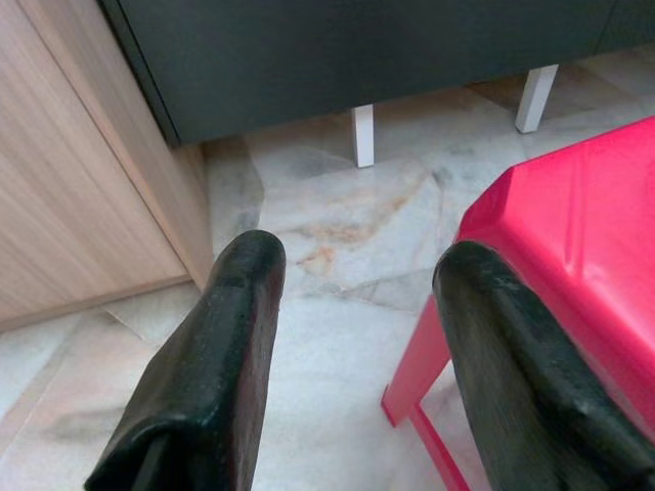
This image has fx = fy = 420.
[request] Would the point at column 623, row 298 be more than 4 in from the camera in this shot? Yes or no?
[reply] yes
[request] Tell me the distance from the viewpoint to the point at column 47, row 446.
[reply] approximately 24.9 in
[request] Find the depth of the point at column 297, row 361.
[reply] approximately 26.9 in
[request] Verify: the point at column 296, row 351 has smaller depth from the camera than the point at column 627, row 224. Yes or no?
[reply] no
